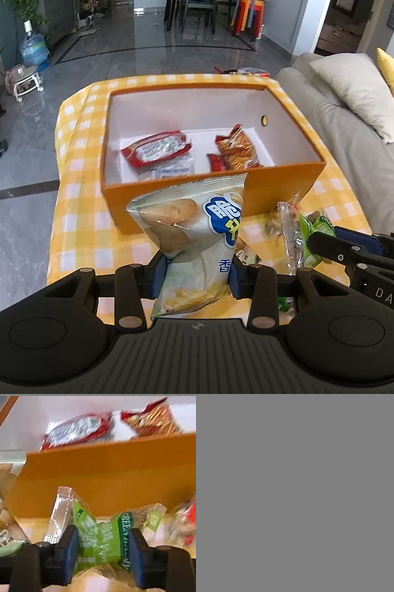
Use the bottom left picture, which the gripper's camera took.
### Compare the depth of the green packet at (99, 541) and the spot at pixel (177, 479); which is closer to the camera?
the green packet at (99, 541)

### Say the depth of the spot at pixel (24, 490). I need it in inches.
12.9 inches

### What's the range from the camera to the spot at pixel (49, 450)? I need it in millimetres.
271 millimetres

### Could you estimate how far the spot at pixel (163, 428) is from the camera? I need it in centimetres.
33.6 centimetres

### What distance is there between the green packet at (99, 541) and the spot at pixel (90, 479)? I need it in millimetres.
156 millimetres

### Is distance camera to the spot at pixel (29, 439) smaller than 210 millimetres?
no

